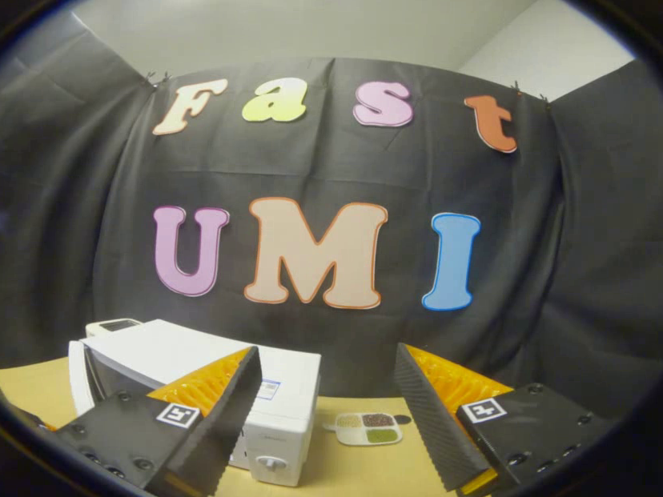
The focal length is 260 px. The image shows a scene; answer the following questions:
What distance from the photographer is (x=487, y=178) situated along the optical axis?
0.69m

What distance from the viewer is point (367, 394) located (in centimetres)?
69.6

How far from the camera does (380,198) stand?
70.8cm

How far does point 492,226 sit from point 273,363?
0.75m

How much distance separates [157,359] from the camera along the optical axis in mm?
341

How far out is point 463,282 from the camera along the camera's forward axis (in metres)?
0.70

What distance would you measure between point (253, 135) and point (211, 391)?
0.83 metres

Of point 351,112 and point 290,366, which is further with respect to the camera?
point 351,112

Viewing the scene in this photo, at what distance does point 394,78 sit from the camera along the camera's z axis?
723 mm

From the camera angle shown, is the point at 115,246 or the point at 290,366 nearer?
the point at 290,366

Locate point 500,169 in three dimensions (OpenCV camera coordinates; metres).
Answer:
(0.566, -0.293, 0.681)

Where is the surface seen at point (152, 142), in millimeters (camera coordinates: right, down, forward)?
(-706, -472, 748)

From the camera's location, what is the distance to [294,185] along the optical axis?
712 mm

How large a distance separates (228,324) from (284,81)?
96.9cm

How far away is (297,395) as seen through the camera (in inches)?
13.46

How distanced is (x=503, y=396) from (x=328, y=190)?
69.7cm

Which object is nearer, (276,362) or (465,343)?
(276,362)

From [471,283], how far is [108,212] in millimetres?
1353

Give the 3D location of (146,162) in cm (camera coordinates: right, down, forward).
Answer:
(-71.2, -37.2, 74.4)

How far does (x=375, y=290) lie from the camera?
2.302ft

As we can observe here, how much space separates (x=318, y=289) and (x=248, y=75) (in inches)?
37.14
